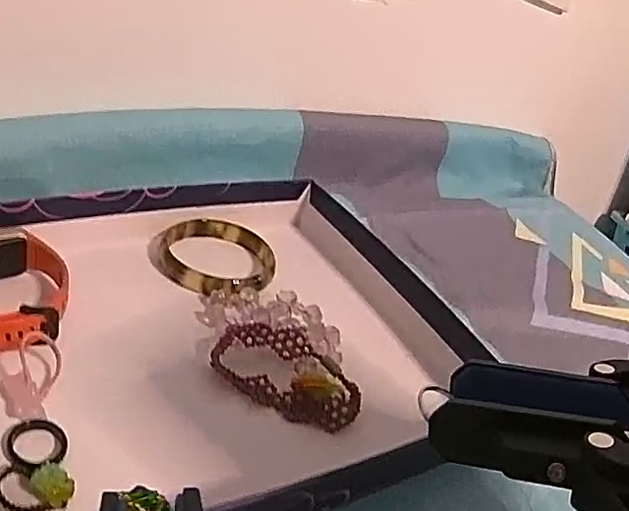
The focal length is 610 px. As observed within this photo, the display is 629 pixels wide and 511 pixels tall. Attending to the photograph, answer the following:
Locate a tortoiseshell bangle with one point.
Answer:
[218,255]

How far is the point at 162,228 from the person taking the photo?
0.322m

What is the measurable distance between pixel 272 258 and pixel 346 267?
0.157 feet

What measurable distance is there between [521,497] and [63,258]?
248 mm

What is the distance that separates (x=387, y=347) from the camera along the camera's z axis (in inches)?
12.01

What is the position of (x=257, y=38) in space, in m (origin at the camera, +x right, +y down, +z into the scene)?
(-0.032, -0.152, 0.406)

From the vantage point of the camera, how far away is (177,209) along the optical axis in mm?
325

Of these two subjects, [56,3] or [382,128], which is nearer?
[56,3]

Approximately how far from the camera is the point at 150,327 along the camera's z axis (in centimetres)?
26.2

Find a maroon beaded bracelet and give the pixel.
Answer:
(285, 375)

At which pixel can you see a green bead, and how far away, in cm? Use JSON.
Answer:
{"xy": [55, 487], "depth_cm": 17.1}

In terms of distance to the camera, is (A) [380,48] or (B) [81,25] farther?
(A) [380,48]

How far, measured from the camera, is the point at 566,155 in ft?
2.450

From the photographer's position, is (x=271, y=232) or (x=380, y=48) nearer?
(x=271, y=232)

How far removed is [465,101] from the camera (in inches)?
22.38

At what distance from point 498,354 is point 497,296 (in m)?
0.064

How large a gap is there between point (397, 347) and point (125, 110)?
22.3cm

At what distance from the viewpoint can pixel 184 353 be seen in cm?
25.5

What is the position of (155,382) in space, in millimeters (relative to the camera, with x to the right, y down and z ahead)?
(-64, 52, 236)

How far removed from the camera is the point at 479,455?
0.157 metres
